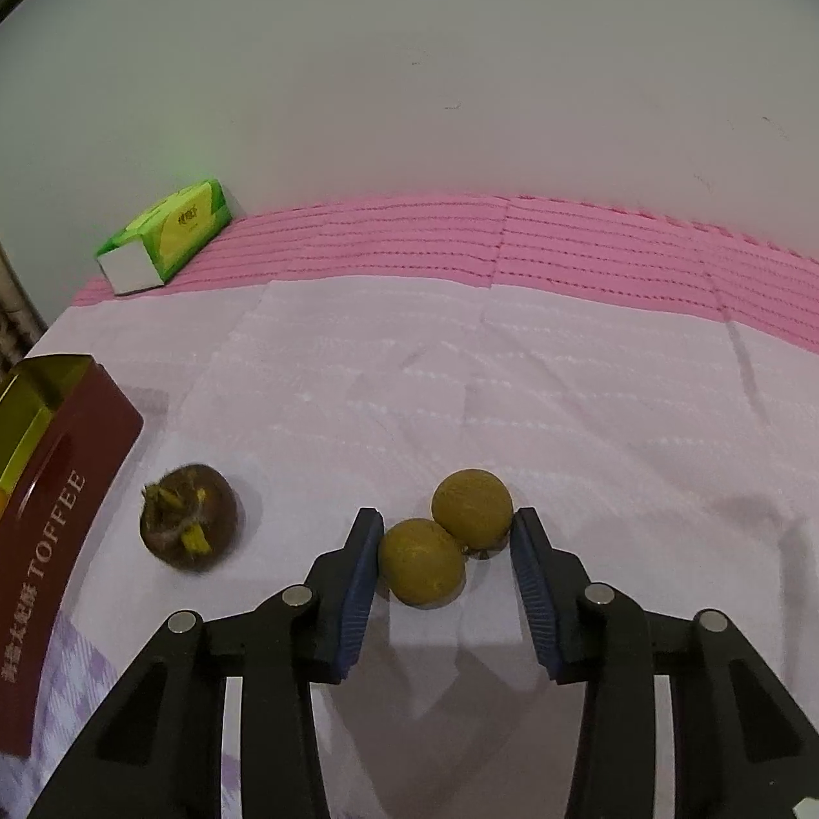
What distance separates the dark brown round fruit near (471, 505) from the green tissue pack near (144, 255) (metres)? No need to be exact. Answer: ~0.36 metres
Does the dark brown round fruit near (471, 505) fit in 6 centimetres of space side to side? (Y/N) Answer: Y
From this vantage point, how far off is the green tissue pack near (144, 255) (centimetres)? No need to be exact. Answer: ~26 centimetres
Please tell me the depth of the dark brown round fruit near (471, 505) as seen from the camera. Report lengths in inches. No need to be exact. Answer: ~5 inches
